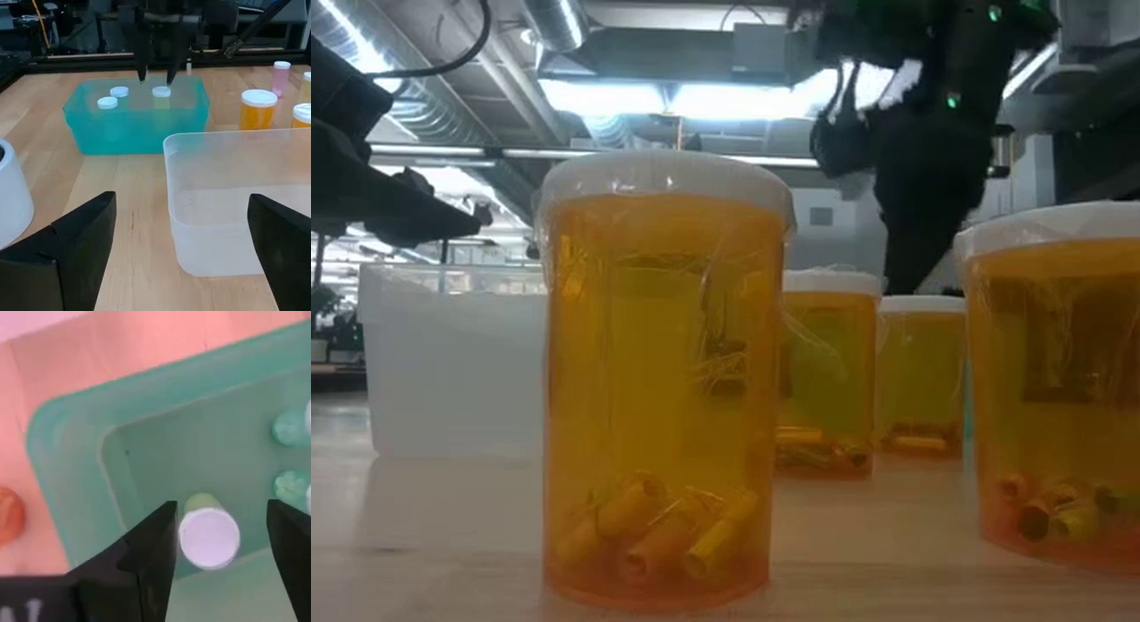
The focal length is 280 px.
In this image, is the small white-capped bottle at <210, 537> less than 3cm from the tips of the fingers?
A. No B. Yes
B
